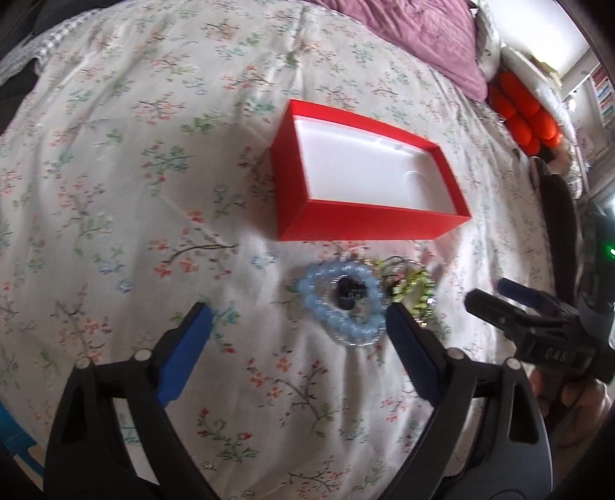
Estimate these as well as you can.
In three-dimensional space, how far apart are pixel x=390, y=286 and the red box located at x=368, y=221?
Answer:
0.071 m
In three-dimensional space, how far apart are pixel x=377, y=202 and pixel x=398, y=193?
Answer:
0.035 m
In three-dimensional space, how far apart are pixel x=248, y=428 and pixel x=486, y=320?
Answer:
0.178 m
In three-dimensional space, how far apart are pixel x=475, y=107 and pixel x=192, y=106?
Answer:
0.877 m
